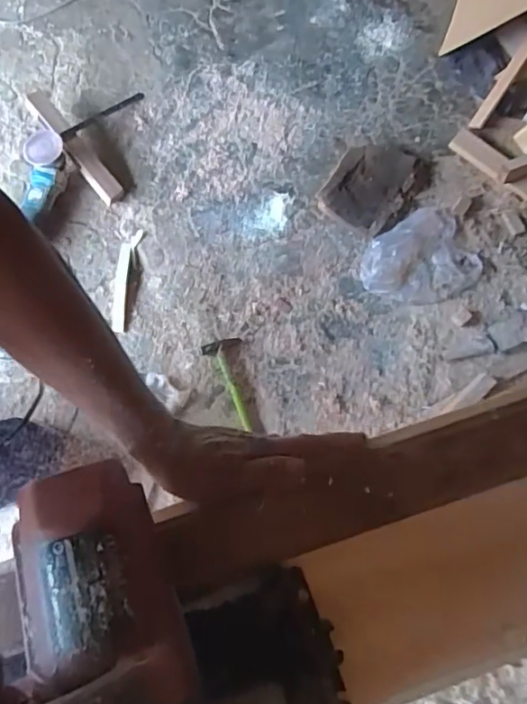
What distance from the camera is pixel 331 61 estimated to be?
54.67 inches

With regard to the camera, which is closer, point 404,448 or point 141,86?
point 404,448

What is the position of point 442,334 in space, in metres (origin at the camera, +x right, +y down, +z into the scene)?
(0.375, -0.047, 1.275)

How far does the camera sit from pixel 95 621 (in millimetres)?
337

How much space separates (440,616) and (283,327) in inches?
32.78

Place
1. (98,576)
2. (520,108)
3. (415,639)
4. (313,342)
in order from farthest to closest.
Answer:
(520,108), (313,342), (415,639), (98,576)

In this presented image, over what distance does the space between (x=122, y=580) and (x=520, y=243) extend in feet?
4.030

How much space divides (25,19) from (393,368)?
1275mm

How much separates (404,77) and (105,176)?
794mm

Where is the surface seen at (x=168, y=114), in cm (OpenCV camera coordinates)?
(-23.6, -58.7, 130.9)

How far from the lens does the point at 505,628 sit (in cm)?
45.8

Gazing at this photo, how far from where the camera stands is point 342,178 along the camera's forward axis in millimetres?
1316

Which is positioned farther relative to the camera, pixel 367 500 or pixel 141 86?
pixel 141 86

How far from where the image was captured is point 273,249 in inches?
50.09

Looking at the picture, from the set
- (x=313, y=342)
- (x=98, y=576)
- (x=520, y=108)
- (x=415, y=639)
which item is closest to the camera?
(x=98, y=576)

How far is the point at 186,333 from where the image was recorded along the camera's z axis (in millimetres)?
1219

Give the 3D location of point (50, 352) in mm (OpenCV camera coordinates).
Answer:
(-148, -1, 376)

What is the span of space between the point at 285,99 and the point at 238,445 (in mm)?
1159

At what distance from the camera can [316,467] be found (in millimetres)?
458

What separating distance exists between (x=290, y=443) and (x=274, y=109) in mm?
1116

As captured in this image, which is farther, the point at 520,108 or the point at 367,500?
the point at 520,108

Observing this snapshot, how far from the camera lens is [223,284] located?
1246mm

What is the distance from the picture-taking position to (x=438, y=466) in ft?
1.521
